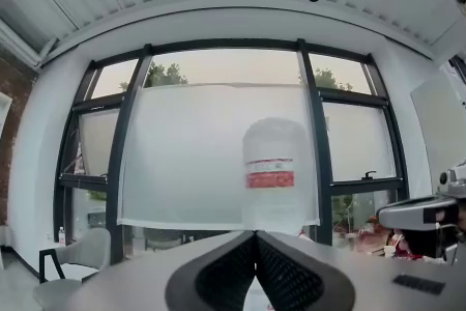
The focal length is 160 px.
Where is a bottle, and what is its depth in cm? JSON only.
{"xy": [277, 202], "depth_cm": 50.2}
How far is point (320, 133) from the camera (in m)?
1.157
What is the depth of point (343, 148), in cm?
118.4
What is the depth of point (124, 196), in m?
1.080
